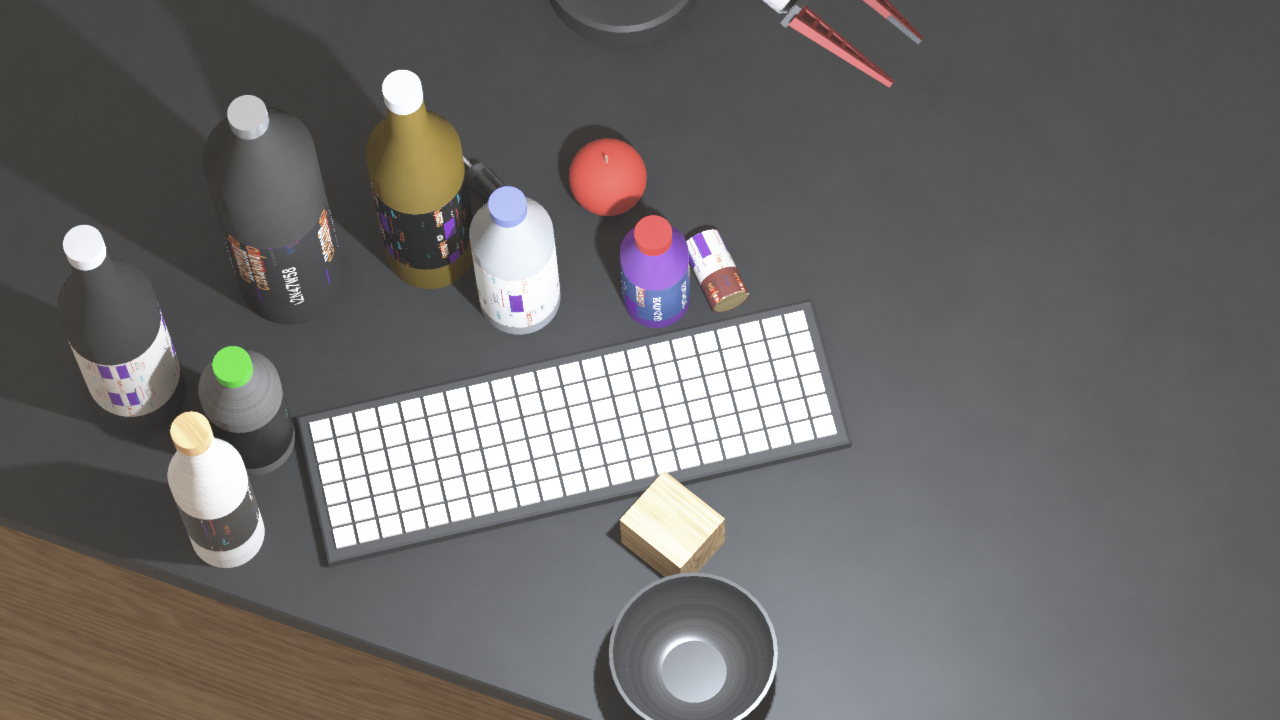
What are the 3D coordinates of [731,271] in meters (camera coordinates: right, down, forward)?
(0.075, -0.073, 3.217)

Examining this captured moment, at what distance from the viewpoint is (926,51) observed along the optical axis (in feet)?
10.902

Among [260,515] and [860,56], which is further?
[260,515]

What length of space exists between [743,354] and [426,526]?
297 mm

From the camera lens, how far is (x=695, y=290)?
3.245 meters

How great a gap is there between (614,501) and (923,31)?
1.637 ft

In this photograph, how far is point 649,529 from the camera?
310.9cm

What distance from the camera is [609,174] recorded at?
322.2cm

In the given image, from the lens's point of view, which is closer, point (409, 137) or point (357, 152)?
point (409, 137)

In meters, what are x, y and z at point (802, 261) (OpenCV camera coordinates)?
(0.135, -0.082, 3.252)

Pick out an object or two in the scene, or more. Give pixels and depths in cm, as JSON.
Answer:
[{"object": "bottle", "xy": [419, 188], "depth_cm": 307.4}]

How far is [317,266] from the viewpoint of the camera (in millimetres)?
3165

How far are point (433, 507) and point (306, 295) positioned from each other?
0.673 ft

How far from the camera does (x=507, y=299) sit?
3167 mm

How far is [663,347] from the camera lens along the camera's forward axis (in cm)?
320.8

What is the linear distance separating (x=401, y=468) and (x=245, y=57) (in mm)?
408

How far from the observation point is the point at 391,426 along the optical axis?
3187 millimetres
